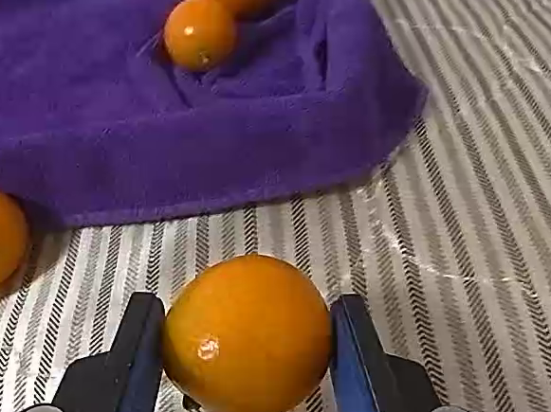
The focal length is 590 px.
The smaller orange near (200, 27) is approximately 3.2 cm in width.
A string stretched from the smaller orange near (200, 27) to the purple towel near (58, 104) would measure 7.7 cm.
